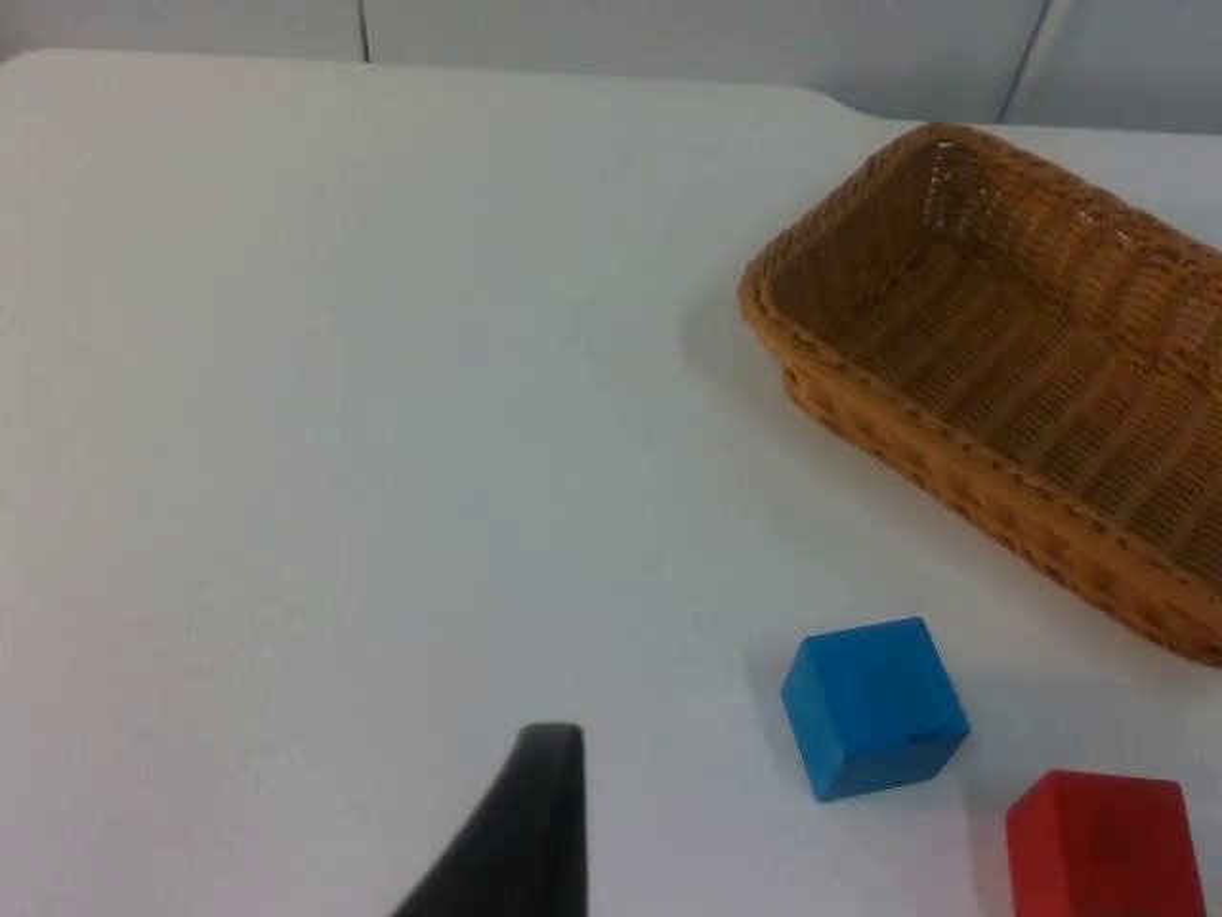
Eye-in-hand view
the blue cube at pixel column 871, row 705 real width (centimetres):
6
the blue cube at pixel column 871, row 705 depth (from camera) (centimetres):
43
